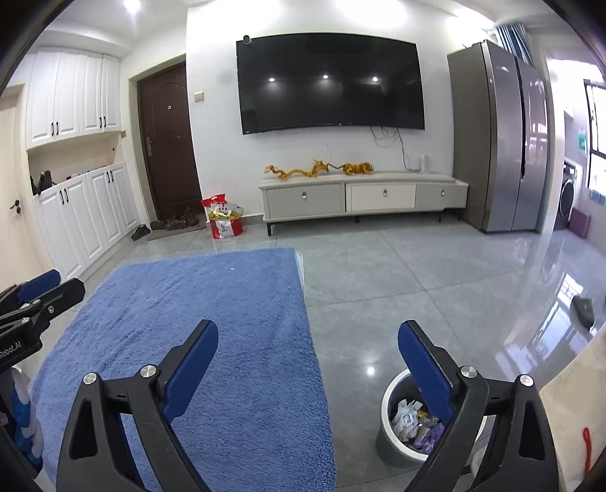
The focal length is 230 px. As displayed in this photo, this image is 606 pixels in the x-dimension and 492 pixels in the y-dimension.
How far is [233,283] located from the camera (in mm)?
448

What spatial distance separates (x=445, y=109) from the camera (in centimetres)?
160.4

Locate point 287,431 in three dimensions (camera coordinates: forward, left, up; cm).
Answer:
(19.6, 2.2, -18.4)

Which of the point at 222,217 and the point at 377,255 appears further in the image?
the point at 222,217

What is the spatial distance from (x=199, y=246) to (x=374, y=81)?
203.0 cm

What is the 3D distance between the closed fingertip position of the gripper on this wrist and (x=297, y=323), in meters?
0.220

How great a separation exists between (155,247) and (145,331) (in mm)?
2038

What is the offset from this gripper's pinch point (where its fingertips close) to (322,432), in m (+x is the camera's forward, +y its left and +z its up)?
(0.065, -0.014, -0.145)

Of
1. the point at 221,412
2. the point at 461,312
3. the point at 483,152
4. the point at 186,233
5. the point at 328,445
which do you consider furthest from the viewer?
the point at 186,233

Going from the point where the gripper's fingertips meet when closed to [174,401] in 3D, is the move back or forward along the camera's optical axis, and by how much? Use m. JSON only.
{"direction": "back", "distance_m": 0.065}

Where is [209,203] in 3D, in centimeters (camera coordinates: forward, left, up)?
(180.5, 82.5, 45.1)

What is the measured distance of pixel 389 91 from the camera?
4.913 ft

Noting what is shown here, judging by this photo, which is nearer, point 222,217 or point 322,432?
point 322,432

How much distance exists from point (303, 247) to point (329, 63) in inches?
59.33

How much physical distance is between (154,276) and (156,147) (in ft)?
8.703

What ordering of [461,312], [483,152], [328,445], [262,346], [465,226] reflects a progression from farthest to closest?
1. [465,226]
2. [483,152]
3. [461,312]
4. [262,346]
5. [328,445]

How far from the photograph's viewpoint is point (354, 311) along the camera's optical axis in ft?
3.330

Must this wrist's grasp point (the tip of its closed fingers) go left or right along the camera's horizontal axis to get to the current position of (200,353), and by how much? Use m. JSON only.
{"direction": "left", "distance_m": 0.050}

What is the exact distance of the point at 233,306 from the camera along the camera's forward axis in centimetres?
38.7

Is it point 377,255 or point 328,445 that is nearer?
point 328,445

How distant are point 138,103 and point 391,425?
3555 mm

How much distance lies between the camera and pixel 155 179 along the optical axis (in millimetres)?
2383

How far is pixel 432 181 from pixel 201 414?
2.065m

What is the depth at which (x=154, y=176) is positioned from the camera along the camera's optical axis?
7.761ft

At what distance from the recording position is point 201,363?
0.091 meters

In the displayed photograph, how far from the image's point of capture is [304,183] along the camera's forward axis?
1.657 m

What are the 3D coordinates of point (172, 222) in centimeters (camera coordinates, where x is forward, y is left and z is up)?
(227.8, 150.0, 38.9)
